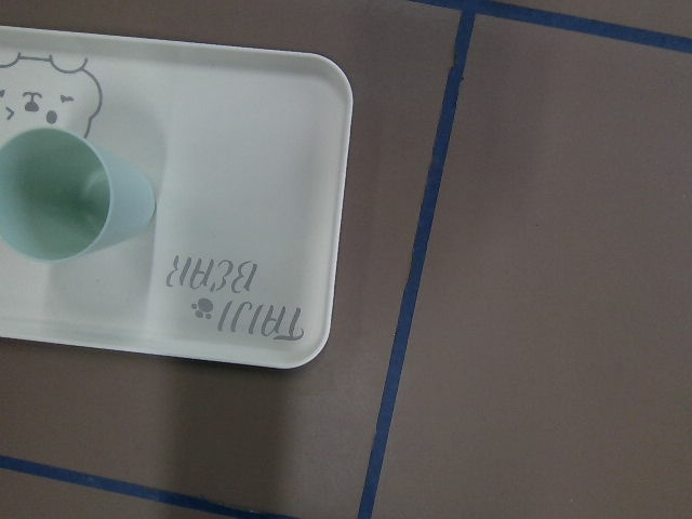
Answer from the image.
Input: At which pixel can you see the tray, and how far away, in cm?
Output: x=260, y=161, 36.3 centimetres
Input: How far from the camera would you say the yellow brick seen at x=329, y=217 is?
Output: I can't see the yellow brick here.
